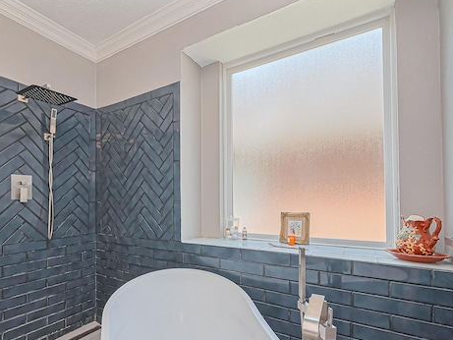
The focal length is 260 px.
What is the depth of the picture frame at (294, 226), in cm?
173.1
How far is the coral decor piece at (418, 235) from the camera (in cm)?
124.3
